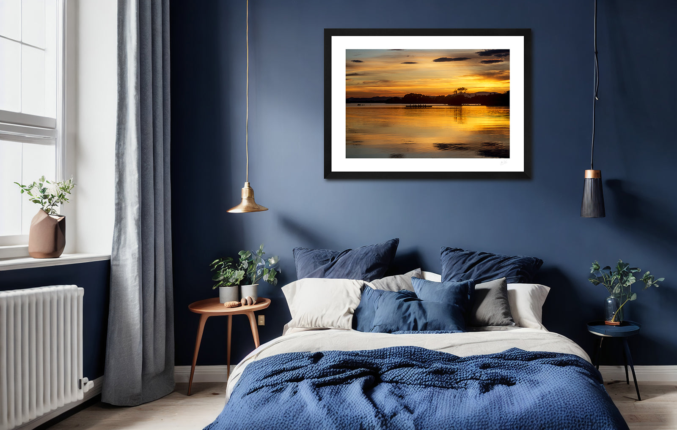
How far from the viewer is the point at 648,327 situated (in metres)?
3.05

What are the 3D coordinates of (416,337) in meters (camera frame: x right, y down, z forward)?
(0.39, 0.62, 2.15)

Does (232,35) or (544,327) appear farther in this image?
(232,35)

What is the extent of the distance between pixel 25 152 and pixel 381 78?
236 cm

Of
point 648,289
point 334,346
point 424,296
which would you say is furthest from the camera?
point 648,289

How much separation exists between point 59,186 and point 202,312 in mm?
1172

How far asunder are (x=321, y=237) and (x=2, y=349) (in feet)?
6.25

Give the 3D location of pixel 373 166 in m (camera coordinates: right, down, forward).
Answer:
(0.26, -0.36, 3.13)

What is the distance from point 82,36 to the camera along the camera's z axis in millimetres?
2826

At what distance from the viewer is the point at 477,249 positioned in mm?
3109

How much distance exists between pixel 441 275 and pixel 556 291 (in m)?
0.87

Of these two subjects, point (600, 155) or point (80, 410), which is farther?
point (600, 155)

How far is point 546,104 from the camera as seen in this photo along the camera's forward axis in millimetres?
3084

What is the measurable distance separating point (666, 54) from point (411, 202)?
2.09m

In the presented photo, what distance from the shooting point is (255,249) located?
3.16 m

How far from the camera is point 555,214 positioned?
10.1 ft

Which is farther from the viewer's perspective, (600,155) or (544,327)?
(600,155)

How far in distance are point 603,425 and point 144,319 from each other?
8.12 ft

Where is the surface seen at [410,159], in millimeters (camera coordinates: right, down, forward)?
(528, -411, 3125)

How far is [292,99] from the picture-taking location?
3141mm

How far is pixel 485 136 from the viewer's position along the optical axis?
3.10m

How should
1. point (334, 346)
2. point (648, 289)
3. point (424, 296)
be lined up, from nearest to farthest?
point (334, 346) < point (424, 296) < point (648, 289)

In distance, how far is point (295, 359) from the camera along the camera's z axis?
6.06 feet
